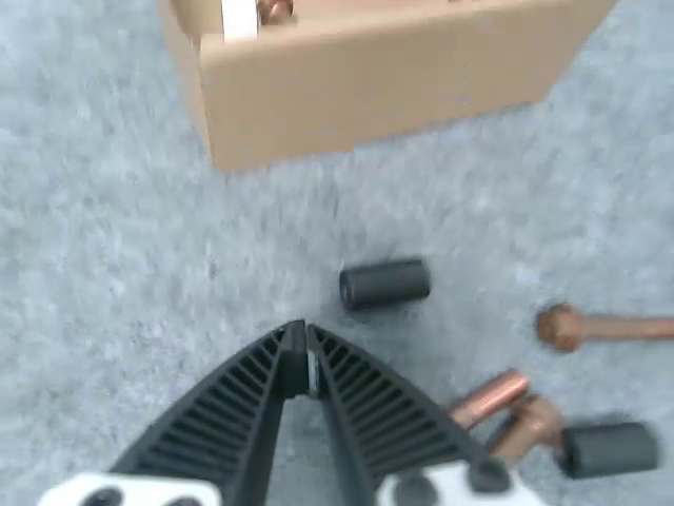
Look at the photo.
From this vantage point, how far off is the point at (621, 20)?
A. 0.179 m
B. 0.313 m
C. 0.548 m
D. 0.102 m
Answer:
B. 0.313 m
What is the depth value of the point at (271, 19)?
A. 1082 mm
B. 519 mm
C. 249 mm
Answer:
C. 249 mm
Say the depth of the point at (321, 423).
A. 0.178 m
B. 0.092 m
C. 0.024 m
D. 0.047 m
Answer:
A. 0.178 m
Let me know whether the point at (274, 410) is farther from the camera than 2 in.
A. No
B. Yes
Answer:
B. Yes
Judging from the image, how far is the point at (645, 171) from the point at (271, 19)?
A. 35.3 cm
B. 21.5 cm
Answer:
B. 21.5 cm
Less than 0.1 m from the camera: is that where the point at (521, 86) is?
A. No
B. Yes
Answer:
A. No
